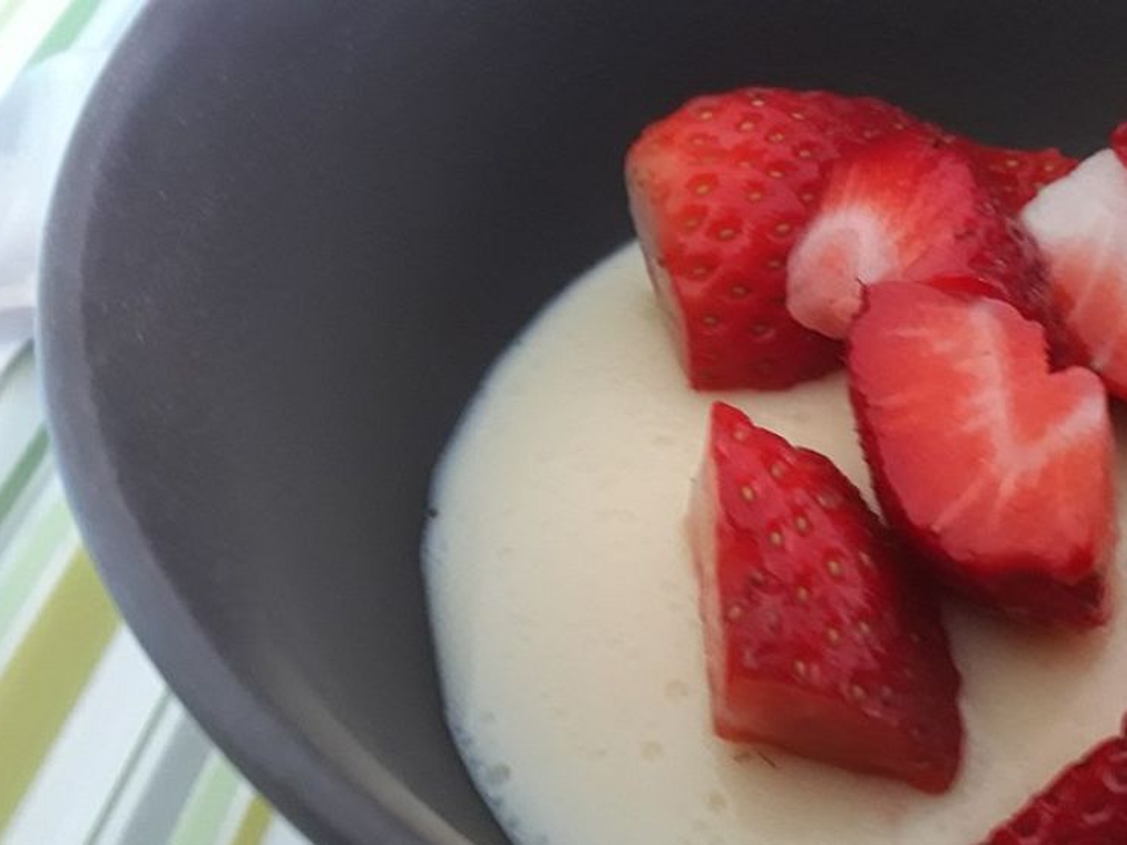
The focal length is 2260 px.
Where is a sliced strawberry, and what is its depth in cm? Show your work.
Pixel: (815, 616)
Opposite edges: (711, 412), (927, 790)
Apparent size = sqrt((927 - 711)^2 + (790 - 412)^2) = 435 px
Physical size: about 2.7 cm
Distance = focal length * physical size / apparent size = 2260 * 2.7 / 435 = 14.0 cm
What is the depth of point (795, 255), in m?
0.162
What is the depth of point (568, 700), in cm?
15.1
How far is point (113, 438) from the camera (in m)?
0.121
